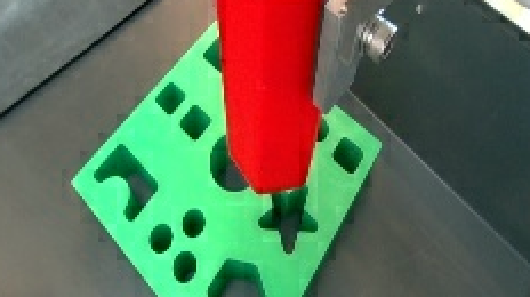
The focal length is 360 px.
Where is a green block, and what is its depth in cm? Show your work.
Position in the image: (163, 186)
Edge pixels: (133, 114), (312, 274)
Apparent size = √((312 − 133)² + (274 − 114)²) = 240 px
True size ≈ 22.3 cm
Depth = focal length × true size ÷ apparent size = 360 × 22.3 ÷ 240 = 33.5 cm
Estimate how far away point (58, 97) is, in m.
0.458
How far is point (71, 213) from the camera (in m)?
0.390
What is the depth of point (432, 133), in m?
0.395
